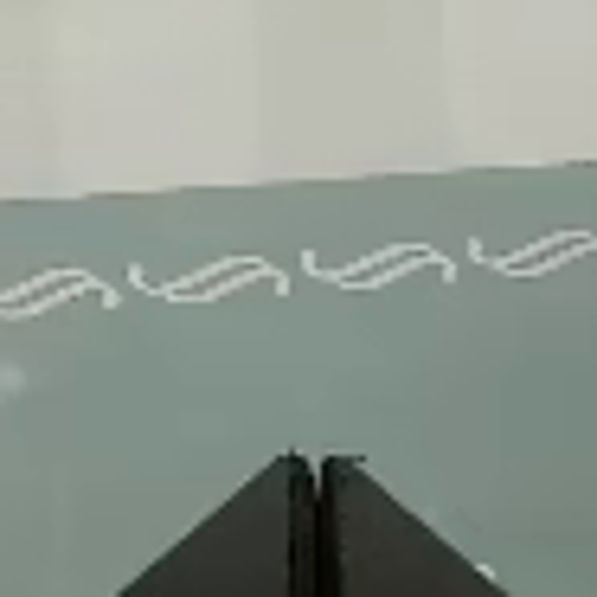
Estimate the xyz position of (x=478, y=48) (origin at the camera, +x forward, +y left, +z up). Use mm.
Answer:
(310, -36, 51)

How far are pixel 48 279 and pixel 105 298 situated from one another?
0.012m

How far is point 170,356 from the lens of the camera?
31.1cm

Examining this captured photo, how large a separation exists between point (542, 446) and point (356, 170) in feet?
0.235

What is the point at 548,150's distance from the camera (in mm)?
316

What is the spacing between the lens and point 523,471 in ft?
1.072

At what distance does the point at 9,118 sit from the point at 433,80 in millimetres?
84

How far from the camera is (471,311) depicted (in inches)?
12.56

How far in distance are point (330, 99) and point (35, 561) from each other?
0.110 metres

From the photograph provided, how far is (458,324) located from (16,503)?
0.097m

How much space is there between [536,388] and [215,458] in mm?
69

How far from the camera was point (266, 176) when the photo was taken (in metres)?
0.308

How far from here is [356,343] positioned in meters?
0.316

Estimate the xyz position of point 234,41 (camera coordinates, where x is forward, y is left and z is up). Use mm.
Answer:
(303, 13, 50)

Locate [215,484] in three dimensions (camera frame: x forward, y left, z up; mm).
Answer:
(316, 17, -38)

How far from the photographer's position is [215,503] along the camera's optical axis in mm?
317

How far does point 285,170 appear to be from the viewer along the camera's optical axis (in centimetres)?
30.8

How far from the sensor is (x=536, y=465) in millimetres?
327
